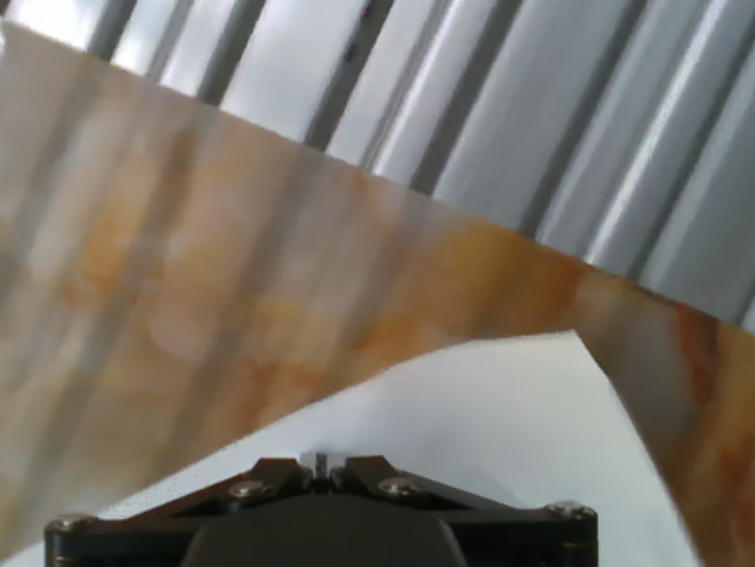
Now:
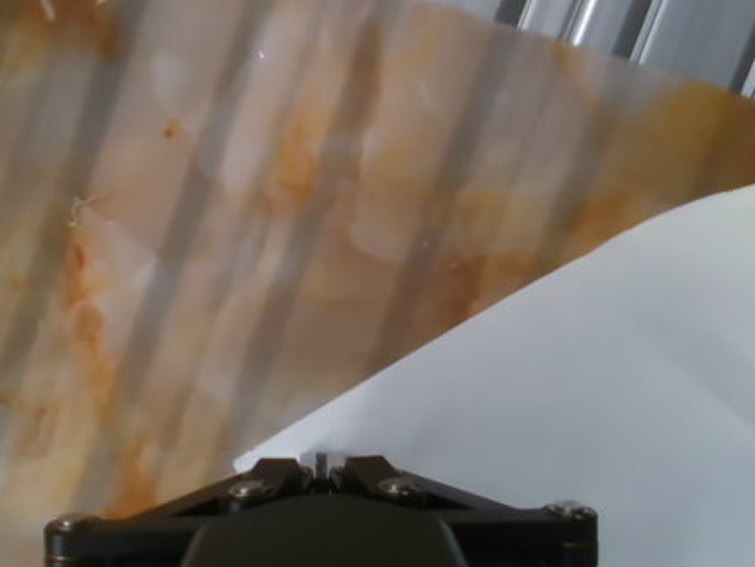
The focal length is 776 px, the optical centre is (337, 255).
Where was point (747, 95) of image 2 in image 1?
[535, 239]
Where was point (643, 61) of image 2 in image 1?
[439, 197]
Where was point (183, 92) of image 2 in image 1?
[0, 179]
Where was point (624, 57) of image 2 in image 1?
[423, 192]
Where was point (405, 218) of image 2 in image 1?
[204, 320]
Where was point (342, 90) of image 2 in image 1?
[153, 193]
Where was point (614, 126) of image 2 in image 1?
[407, 254]
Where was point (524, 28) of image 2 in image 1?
[330, 154]
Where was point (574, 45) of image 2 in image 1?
[375, 175]
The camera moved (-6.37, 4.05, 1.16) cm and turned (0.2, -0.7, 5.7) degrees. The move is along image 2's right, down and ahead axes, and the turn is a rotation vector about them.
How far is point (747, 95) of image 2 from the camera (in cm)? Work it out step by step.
In image 1: (535, 239)
Lens distortion: small
Without the rotation = (535, 239) rotated by (-0.2, 0.7, -5.7) degrees = (543, 222)
Shift in x = 543 - 747 = -204 px
Pixels from centre = 543 - 337 = 206 px
Depth = (focal length * move right - pixels from centre * move ahead) / shift = (776 * (-6.37) - 206 * 1.16) / (-204) = (-4943.12 - 238.96) / (-204) = -5182.08 / (-204) = 25.4 cm
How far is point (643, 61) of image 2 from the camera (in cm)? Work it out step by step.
In image 1: (439, 197)
Lens distortion: small
Without the rotation = (439, 197) rotated by (-0.2, 0.7, -5.7) degrees = (442, 189)
Shift in x = 442 - 643 = -201 px
Pixels from centre = 442 - 337 = 105 px
Depth = (focal length * move right - pixels from centre * move ahead) / shift = (776 * (-6.37) - 105 * 1.16) / (-201) = (-4943.12 - 121.8) / (-201) = -5064.92 / (-201) = 25.2 cm
